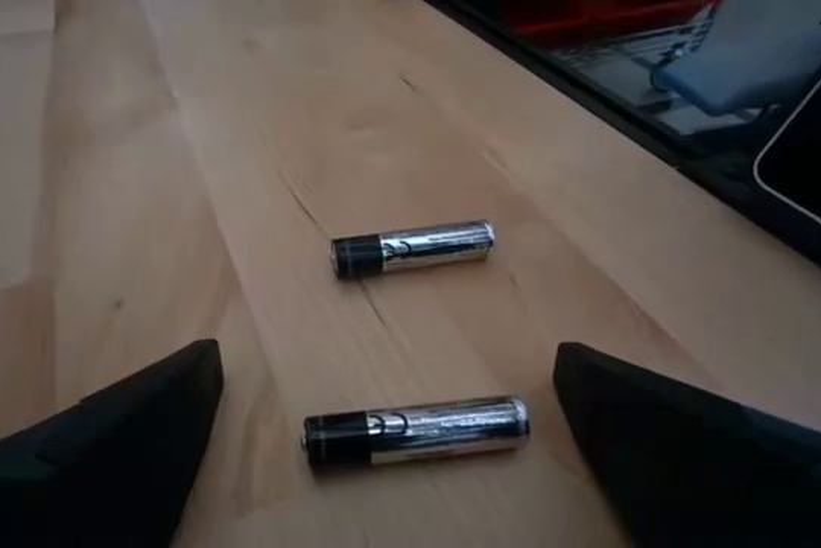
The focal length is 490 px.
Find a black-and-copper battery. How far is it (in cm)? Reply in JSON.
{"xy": [380, 436], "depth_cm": 9.2}
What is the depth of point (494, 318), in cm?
11.8
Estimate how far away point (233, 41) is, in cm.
21.3
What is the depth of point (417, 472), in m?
0.09
